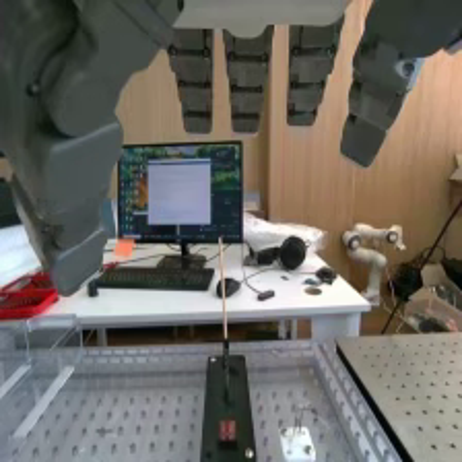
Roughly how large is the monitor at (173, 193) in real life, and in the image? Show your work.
Real size ~ 54.5 cm
Endpoints: (118, 193), (242, 193)
Size in pixels = 242 - 118 = 124 px
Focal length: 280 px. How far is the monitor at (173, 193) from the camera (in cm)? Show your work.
Depth = focal length * real size / size in pixels = 280 * 54.5 / 124 = 123.1 cm
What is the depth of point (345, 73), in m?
2.751
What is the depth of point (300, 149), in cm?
277.1
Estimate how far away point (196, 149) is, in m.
1.209
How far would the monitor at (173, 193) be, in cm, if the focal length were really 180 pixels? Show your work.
Depth = focal length * real size / size in pixels = 180 * 54.5 / 124 = 79.1 cm
